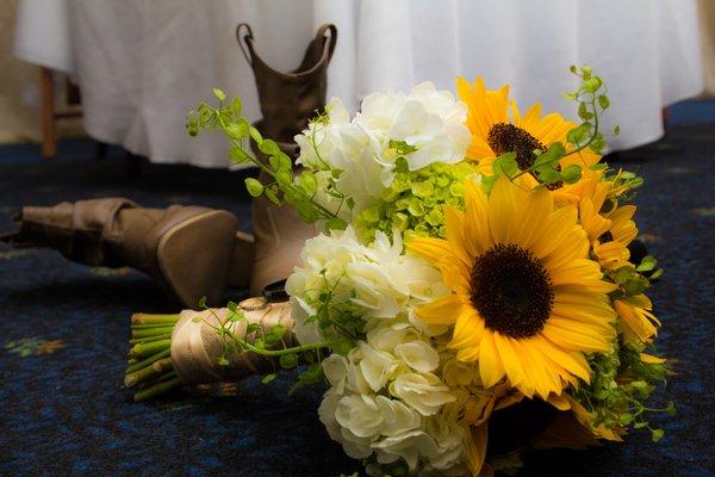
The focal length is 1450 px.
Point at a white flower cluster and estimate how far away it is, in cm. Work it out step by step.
Position in the image: (386, 354)
Endpoints: (339, 233), (420, 471)
Apparent size = √((420 - 339)² + (471 - 233)²) = 251 px
Real size ≈ 16.4 cm
Depth = focal length × real size / apparent size = 1450 × 16.4 / 251 = 94.7 cm
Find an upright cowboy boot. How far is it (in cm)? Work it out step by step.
Position in the image: (284, 129)
Endpoints: (267, 284), (322, 26)
Apparent size = √((322 - 267)² + (284 - 26)²) = 264 px
Real size ≈ 26.2 cm
Depth = focal length × real size / apparent size = 1450 × 26.2 / 264 = 143.9 cm
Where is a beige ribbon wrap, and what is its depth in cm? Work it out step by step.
Position in the image: (209, 344)
Endpoints: (172, 363), (290, 315)
Apparent size = √((290 - 172)² + (363 - 315)²) = 127 px
Real size ≈ 10.1 cm
Depth = focal length × real size / apparent size = 1450 × 10.1 / 127 = 115.3 cm
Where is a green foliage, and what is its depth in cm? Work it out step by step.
Position in the image: (271, 163)
Endpoints: (200, 104), (343, 228)
Apparent size = √((343 - 200)² + (228 - 104)²) = 189 px
Real size ≈ 13.3 cm
Depth = focal length × real size / apparent size = 1450 × 13.3 / 189 = 102.0 cm
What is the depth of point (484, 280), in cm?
95.1
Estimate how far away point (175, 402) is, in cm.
119.1
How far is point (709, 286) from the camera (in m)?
1.417
